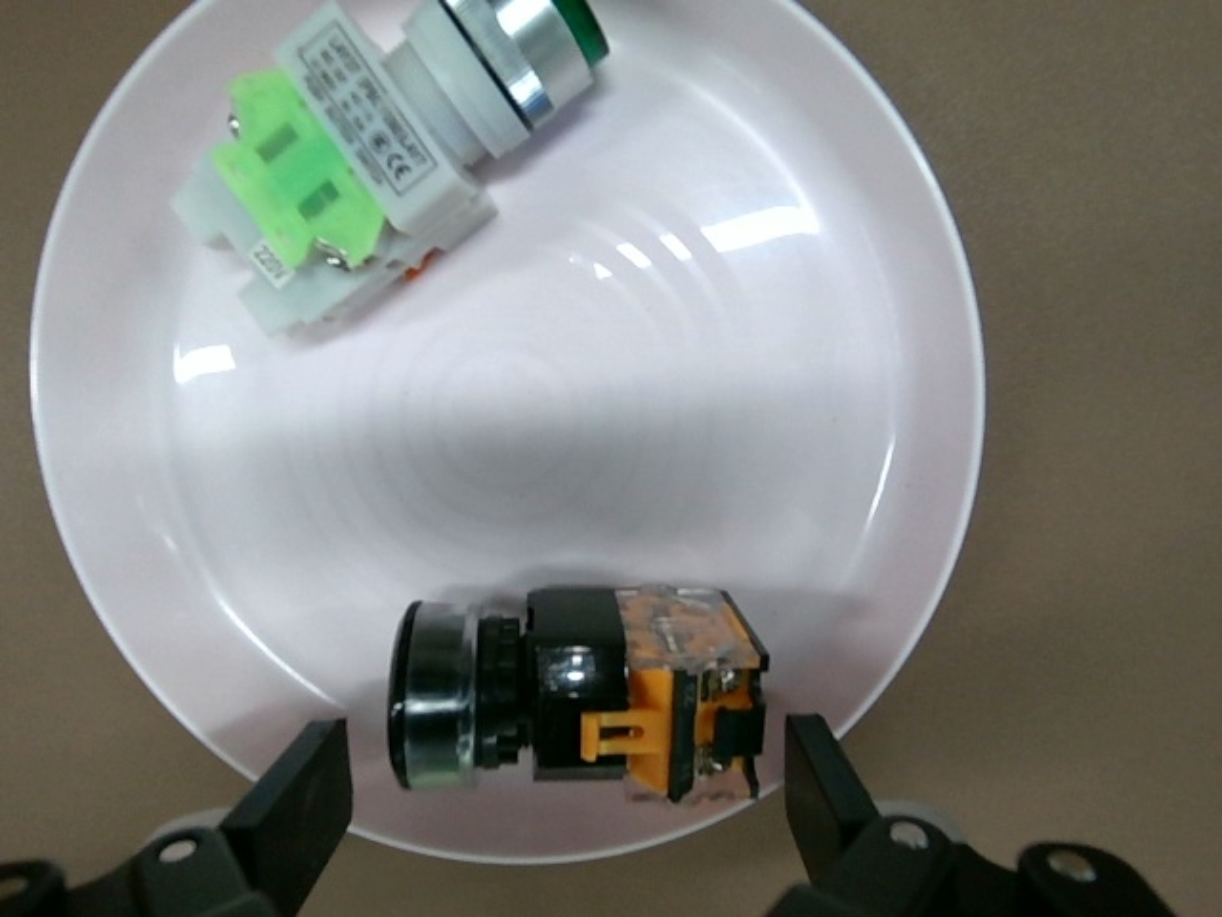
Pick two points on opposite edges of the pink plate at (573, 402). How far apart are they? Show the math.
Actual size ≈ 18.3 cm
Opposite edges: (37, 431), (982, 431)
Apparent size = 982 - 37 = 945 px
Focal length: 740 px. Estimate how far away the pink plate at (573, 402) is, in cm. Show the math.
Depth = focal length · actual size / apparent size = 740 · 18.3 / 945 = 14.3 cm
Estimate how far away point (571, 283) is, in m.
0.15
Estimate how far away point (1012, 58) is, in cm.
14.1
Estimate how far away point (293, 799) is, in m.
0.12
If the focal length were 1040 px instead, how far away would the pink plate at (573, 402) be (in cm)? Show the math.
Depth = focal length · actual size / apparent size = 1040 · 18.3 / 945 = 20.1 cm
